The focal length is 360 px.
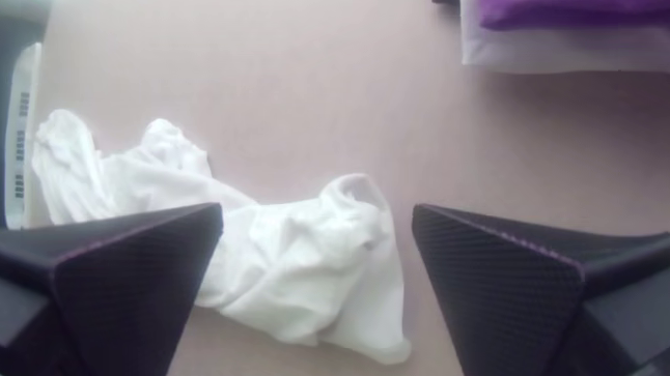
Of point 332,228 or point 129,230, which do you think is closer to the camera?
point 129,230

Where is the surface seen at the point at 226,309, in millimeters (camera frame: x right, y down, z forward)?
(-60, 71, 189)

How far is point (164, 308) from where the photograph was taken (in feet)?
0.261

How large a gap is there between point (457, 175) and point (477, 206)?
0.070ft

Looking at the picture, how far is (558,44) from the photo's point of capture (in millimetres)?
130

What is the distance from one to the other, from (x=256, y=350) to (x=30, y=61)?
2.872ft

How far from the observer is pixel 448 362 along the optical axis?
0.663ft

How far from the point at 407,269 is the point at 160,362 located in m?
0.160

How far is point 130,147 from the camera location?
346 millimetres

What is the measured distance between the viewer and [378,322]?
19.7 centimetres

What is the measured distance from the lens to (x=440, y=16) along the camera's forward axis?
0.189 m

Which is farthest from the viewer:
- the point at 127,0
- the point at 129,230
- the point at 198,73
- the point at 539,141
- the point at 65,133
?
the point at 65,133

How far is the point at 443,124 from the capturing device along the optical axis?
19.5 cm

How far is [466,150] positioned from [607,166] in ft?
0.278

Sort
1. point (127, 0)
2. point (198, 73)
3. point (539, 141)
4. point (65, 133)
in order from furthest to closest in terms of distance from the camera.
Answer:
1. point (65, 133)
2. point (127, 0)
3. point (198, 73)
4. point (539, 141)

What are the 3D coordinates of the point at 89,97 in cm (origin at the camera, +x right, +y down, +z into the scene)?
(-34.7, -11.2, 40.6)

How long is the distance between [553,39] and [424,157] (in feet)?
0.325

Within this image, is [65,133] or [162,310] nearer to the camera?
[162,310]

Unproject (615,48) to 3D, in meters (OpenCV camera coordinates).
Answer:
(0.131, -0.056, 0.117)

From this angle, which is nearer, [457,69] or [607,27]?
[607,27]

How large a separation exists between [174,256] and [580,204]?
191 mm

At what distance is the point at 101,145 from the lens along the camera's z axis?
385mm

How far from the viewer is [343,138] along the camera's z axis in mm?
225
